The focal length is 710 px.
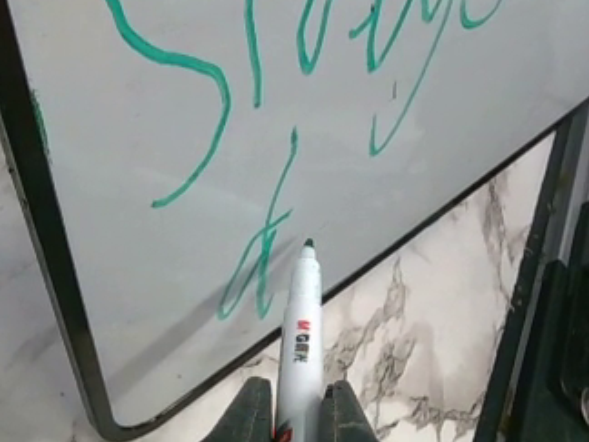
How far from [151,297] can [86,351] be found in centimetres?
2.0

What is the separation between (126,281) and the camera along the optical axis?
16.4 centimetres

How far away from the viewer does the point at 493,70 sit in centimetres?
24.6

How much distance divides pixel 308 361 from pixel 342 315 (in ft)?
0.491

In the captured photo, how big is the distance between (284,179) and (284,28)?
0.148ft

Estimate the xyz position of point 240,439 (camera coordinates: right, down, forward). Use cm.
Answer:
(-0.8, 3.4, 10.8)

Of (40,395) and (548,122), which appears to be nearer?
(40,395)

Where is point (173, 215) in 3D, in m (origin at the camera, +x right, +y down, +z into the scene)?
(-0.027, -0.001, 0.163)

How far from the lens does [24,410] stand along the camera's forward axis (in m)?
0.197

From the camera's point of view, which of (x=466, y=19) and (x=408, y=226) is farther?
(x=408, y=226)

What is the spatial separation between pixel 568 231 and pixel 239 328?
351 mm

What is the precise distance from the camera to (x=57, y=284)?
14.9 centimetres

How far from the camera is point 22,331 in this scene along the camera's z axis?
0.206 m

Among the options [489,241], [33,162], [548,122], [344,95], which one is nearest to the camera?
[33,162]

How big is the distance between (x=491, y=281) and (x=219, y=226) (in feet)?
0.847

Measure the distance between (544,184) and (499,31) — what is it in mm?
295

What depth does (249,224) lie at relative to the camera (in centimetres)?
19.0

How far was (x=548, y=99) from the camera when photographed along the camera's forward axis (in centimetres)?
30.9

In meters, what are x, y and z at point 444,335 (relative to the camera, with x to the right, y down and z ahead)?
(0.075, 0.057, 0.347)

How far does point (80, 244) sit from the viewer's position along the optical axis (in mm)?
147

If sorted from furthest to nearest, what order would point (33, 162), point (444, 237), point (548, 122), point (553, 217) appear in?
point (553, 217), point (444, 237), point (548, 122), point (33, 162)

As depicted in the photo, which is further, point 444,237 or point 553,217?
point 553,217

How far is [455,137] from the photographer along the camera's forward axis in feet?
0.848
